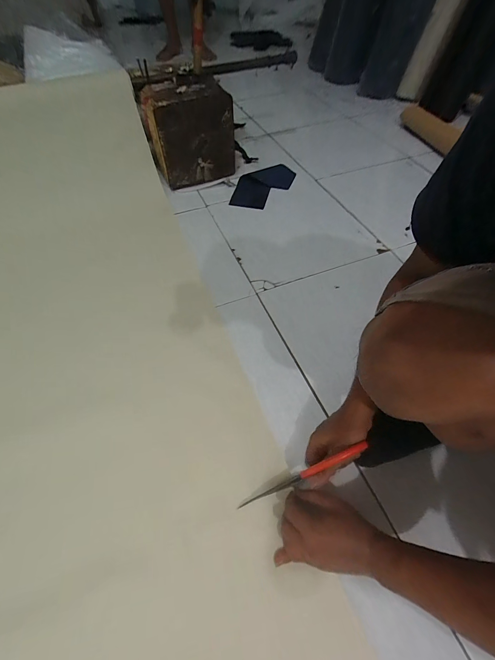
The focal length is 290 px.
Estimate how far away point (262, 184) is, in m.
0.972
